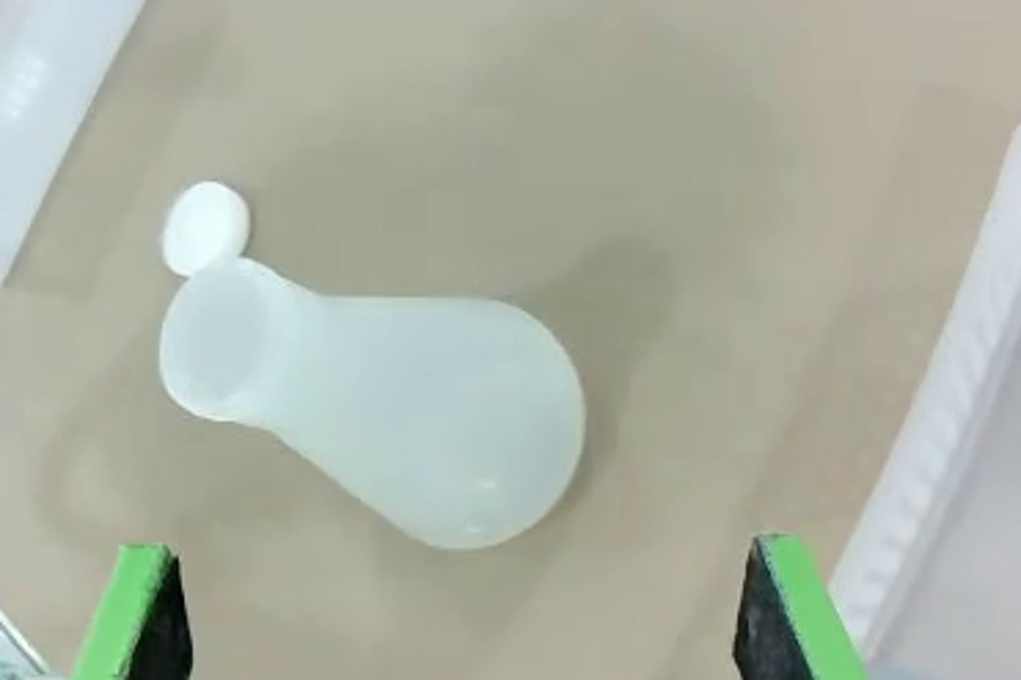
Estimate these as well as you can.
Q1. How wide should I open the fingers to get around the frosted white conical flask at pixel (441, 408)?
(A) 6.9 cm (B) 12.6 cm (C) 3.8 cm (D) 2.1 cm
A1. A

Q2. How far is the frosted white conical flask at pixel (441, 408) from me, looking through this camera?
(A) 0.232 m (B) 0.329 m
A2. B

